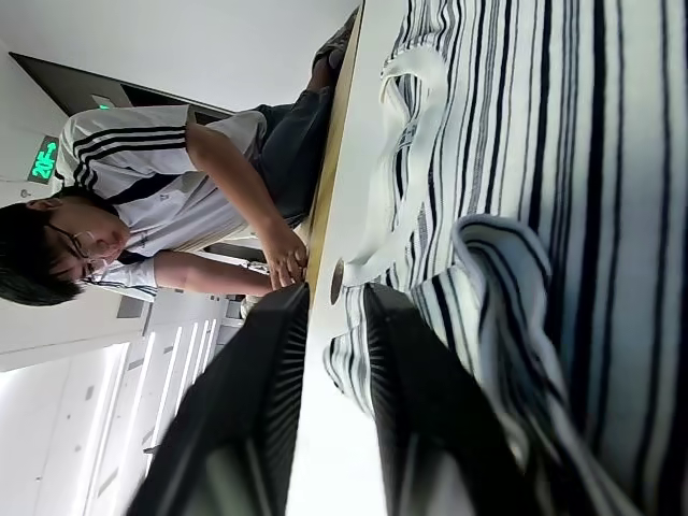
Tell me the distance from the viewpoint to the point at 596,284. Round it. 3 in
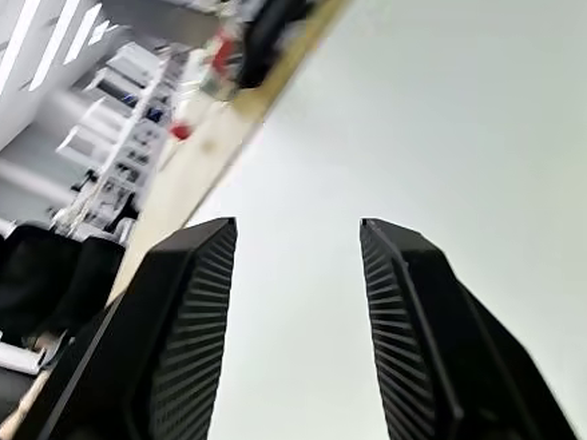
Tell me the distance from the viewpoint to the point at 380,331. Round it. 3 in
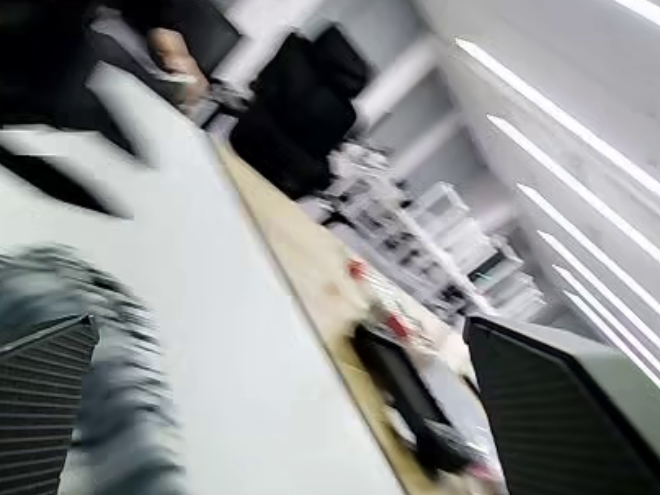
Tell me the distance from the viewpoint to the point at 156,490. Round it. 8 in
